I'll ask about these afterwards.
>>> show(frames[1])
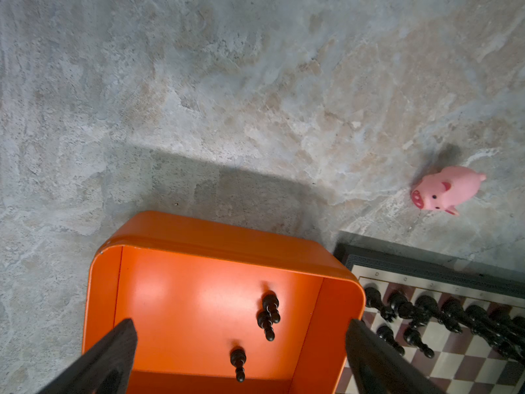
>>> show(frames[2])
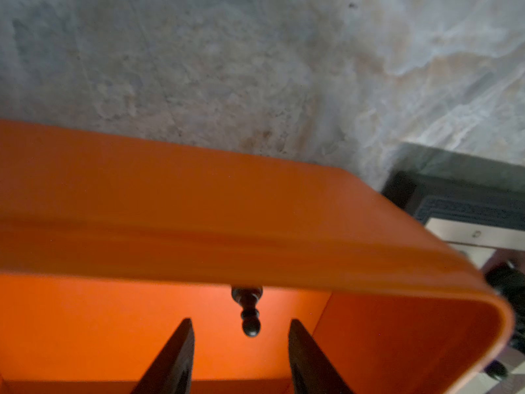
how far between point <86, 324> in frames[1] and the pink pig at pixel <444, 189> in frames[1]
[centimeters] The distance of point <86, 324> in frames[1] from the pink pig at pixel <444, 189> in frames[1] is about 27.9 centimeters.
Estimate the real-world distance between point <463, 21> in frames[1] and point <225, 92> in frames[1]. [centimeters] The distance of point <463, 21> in frames[1] from point <225, 92> in frames[1] is about 20.1 centimeters.
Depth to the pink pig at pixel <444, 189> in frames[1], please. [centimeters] The pink pig at pixel <444, 189> in frames[1] is at a depth of 20.0 centimeters.
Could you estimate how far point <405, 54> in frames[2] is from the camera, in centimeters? Seen from the camera, point <405, 54> in frames[2] lies at a depth of 8.3 centimeters.
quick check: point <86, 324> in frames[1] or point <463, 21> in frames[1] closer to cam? Between point <86, 324> in frames[1] and point <463, 21> in frames[1], the one closer to the camera is point <86, 324> in frames[1].
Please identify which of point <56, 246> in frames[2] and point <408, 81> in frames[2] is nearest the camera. Comparing point <56, 246> in frames[2] and point <408, 81> in frames[2], the smaller distance from the camera belongs to point <56, 246> in frames[2].
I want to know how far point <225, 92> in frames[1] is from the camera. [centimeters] The picture puts point <225, 92> in frames[1] at a depth of 17.0 centimeters.
